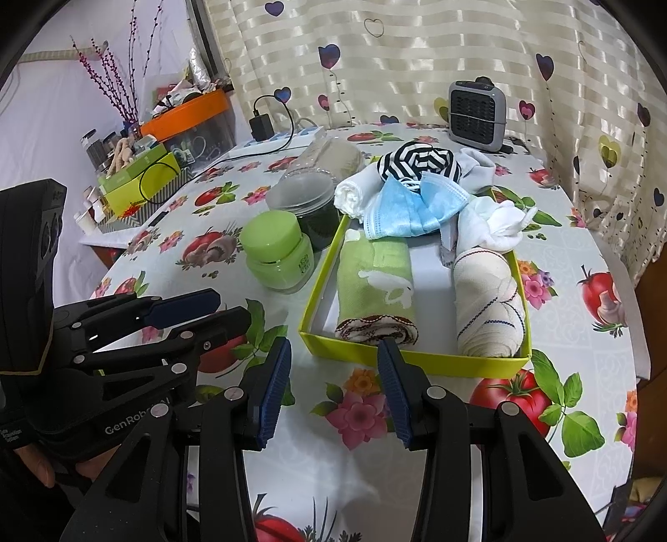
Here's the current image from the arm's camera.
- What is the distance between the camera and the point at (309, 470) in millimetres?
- Around 128 millimetres.
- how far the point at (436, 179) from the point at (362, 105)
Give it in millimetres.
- Around 482 millimetres.
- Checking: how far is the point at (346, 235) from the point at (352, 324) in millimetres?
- Around 98 millimetres.
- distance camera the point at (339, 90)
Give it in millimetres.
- Around 505 millimetres.
